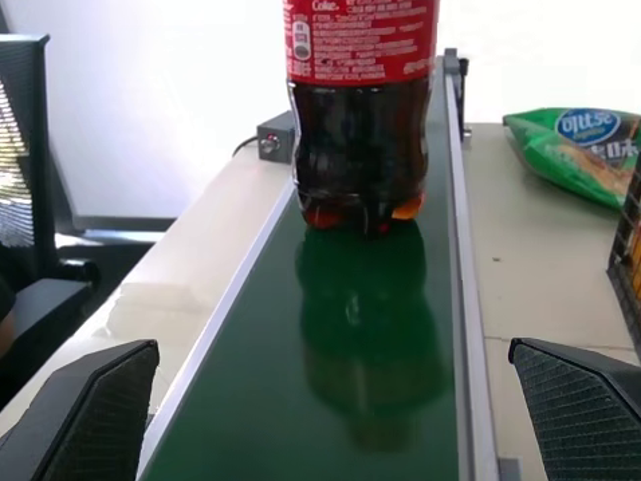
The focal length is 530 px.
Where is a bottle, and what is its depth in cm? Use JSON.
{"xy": [362, 99], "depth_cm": 18.9}
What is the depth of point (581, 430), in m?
0.079
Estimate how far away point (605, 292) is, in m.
0.310
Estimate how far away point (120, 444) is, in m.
0.081
